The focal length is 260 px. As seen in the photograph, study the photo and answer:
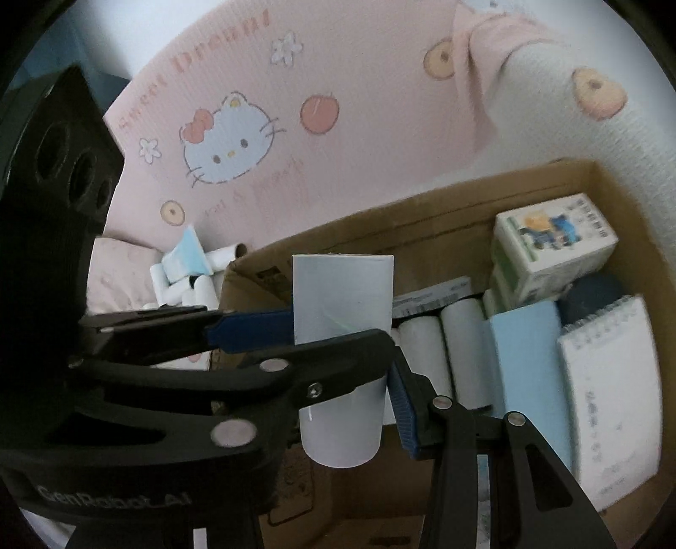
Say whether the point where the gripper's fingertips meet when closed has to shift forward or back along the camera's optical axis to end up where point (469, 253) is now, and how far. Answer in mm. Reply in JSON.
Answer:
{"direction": "forward", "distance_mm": 50}

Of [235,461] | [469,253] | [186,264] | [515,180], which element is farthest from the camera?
[186,264]

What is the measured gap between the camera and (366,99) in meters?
0.310

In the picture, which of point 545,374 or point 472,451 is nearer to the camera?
point 472,451

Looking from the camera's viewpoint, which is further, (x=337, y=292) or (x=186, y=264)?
(x=186, y=264)

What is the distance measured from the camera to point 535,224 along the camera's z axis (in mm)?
129

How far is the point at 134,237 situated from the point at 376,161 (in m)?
0.559

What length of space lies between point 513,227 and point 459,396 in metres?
0.149

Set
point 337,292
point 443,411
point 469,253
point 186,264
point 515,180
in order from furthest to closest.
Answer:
point 186,264
point 469,253
point 515,180
point 337,292
point 443,411

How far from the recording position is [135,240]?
0.482 metres

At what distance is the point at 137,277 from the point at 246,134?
0.424 metres

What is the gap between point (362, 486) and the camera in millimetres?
201

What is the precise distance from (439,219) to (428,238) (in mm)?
16

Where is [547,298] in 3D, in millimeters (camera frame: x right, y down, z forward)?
(144, 12, 137)

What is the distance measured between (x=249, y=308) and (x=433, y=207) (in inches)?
5.83

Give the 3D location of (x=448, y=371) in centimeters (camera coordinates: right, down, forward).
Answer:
(10.4, 8.5, 22.1)

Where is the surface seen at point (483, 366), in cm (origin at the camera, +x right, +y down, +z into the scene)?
(12.3, 7.2, 18.8)

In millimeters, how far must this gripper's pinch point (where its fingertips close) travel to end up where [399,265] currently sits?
88

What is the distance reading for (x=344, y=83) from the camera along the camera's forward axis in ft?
0.975

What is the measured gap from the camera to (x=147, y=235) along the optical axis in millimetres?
470

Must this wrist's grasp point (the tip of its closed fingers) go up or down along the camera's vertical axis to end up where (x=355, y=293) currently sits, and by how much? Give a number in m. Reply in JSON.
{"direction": "up", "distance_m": 0.032}

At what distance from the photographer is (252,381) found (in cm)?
6.4

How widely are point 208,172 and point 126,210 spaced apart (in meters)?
0.244

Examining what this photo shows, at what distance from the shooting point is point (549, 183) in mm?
128

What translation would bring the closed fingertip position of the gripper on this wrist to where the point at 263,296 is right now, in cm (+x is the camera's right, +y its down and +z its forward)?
(-6.1, -2.4, 7.3)

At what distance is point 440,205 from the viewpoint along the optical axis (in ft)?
0.488

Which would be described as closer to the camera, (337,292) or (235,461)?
(235,461)
